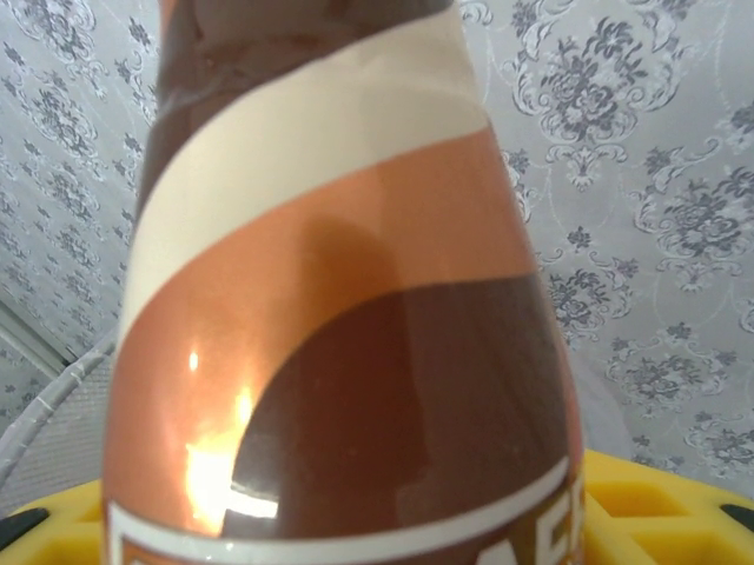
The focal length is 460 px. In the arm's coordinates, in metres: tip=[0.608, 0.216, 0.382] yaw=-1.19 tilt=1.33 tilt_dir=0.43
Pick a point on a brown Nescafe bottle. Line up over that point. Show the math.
Brown Nescafe bottle: pixel (344, 393)
Where the gripper would land: (383, 457)
Offset right in the image ≈ 0.006 m, ignoring height (the point only appears left of the landing spot because of the viewpoint)
Offset up in the image ≈ -0.020 m, ignoring height (the point only appears above the landing spot because of the viewpoint)
Image right, in the arm's axes = (cos(yaw), sin(yaw)) = (cos(-1.19), sin(-1.19)) = (0.372, -0.928)
Image up, in the arm's axes = (-sin(yaw), cos(yaw)) = (0.928, 0.372)
Move = offset right · image right + offset up · image up = 0.006 · (0.372, -0.928) + (-0.020) · (0.928, 0.372) = (-0.016, -0.013) m
Goal = tip + move = (0.608, 0.216) + (-0.016, -0.013) = (0.592, 0.203) m
Distance to move = √((-0.016)² + (-0.013)²) = 0.021 m
Lined up before the move (within 0.02 m)? 0.021 ≥ 0.02, so no
